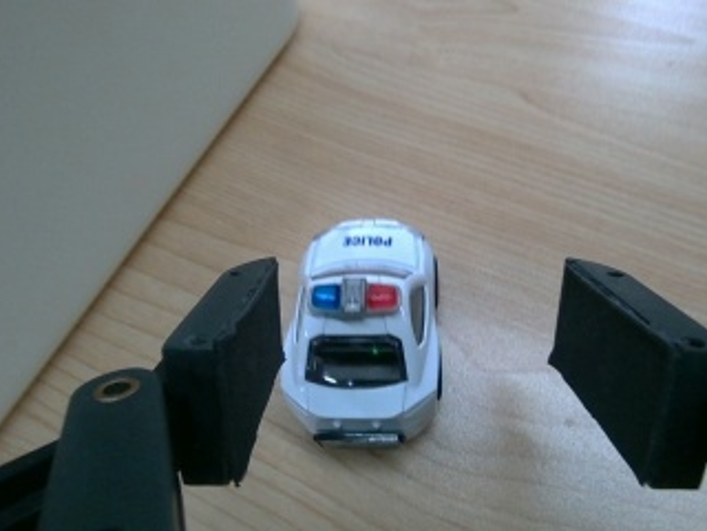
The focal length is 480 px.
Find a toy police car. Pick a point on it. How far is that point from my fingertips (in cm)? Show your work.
Where the fingertips would meet: at (415, 293), depth ≈ 11.2 cm
Toy police car: at (367, 319), depth ≈ 11.8 cm
Ahead = object depth - fingertip depth = 11.8 - 11.2 = 0.6 cm
Right of the fingertips ≈ -1.1 cm
Down from the fingertips ≈ 0.7 cm
Straight-line distance = √(ahead² + right² + down²) = √(0.6² + (-1.1)² + 0.7²) = 1.4 cm
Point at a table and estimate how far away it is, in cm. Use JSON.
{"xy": [626, 133], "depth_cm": 17.4}
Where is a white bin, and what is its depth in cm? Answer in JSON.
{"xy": [43, 167], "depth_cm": 12.4}
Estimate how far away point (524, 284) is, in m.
0.151
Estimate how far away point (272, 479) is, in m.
0.132
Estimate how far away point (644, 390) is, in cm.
7.3
